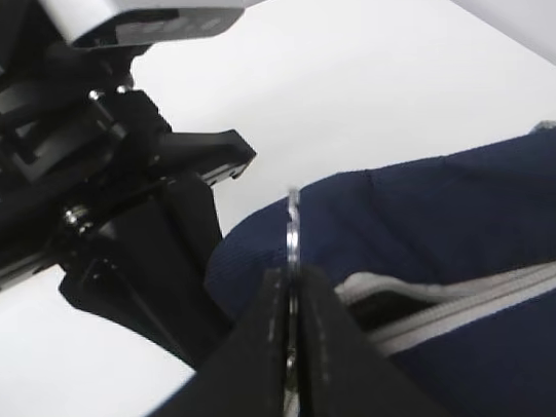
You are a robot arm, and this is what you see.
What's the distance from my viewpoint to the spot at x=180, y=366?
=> 400 mm
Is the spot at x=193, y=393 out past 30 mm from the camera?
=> Yes
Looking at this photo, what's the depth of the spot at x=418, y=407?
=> 66 mm
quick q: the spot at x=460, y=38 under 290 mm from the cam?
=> No
